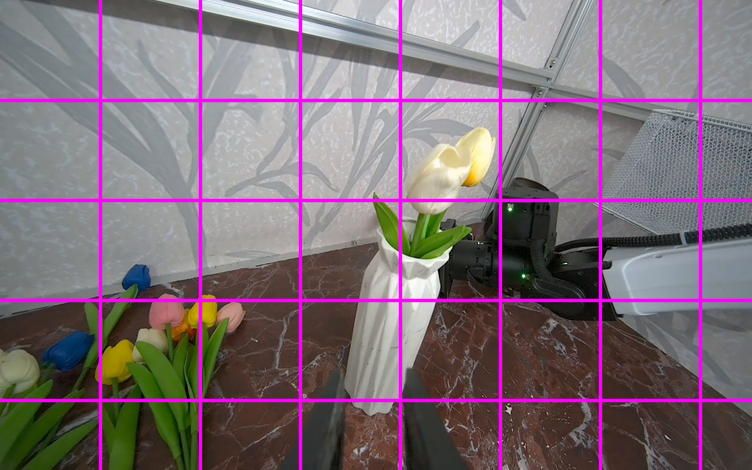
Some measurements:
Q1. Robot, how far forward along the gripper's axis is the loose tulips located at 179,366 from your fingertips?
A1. Roughly 15.9 cm

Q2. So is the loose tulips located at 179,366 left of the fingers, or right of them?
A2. Left

